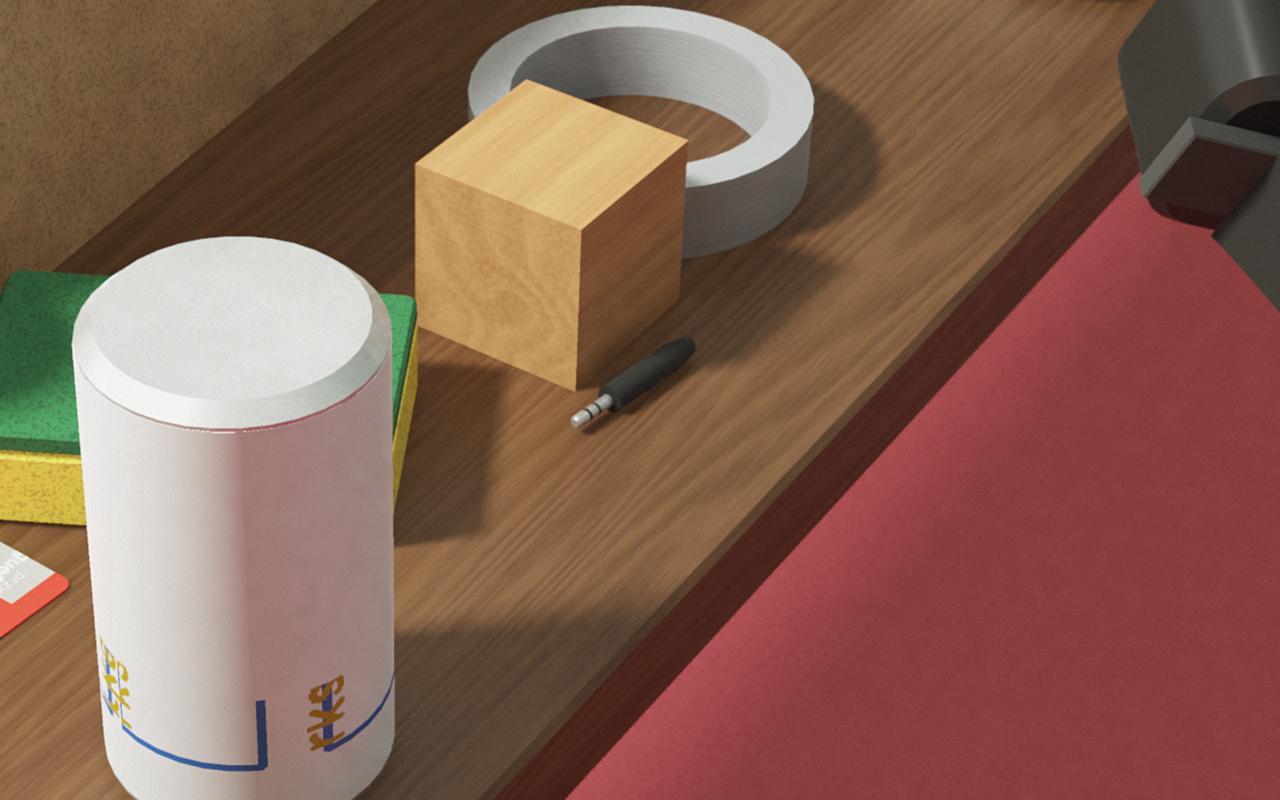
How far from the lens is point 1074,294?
7.627 ft

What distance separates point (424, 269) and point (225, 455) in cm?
22.0

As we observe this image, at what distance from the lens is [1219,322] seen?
2304 mm

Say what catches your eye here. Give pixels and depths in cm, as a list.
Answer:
- can (240, 521): 65.9 cm

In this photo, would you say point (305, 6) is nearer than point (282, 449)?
No

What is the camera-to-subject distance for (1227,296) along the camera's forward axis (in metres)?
2.331

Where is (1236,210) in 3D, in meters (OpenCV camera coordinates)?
(0.132, -0.042, 0.710)

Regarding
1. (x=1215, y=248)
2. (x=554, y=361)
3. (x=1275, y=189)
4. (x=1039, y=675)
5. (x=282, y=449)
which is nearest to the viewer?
(x=282, y=449)

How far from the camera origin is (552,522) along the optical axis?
0.810 m

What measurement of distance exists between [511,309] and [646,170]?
51mm

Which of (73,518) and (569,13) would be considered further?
(569,13)

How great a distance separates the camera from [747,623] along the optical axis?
79.65 inches

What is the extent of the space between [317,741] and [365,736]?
0.016m

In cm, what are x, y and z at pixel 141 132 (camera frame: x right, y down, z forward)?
(-14.1, -7.6, 90.8)

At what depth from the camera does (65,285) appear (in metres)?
0.833

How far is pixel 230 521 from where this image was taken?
0.659 metres

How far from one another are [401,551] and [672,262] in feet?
0.421

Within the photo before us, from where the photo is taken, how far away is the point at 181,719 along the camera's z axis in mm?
694
